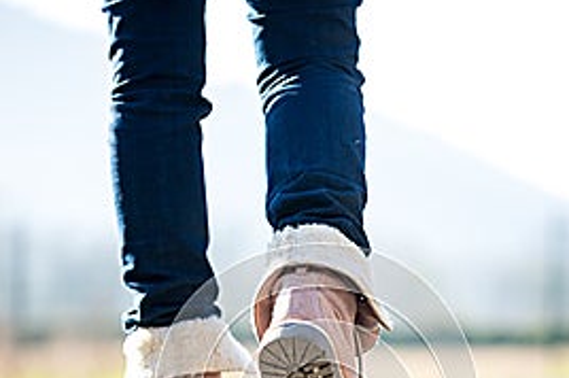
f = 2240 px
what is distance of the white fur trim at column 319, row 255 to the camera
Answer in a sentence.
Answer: The camera is 7.3 feet from the white fur trim at column 319, row 255.
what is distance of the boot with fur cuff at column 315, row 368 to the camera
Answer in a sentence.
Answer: The camera is 7.1 feet from the boot with fur cuff at column 315, row 368.
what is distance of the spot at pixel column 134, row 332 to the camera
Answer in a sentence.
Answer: The camera is 7.9 feet from the spot at pixel column 134, row 332.
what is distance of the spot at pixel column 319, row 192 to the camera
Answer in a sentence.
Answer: The camera is 7.3 feet from the spot at pixel column 319, row 192.
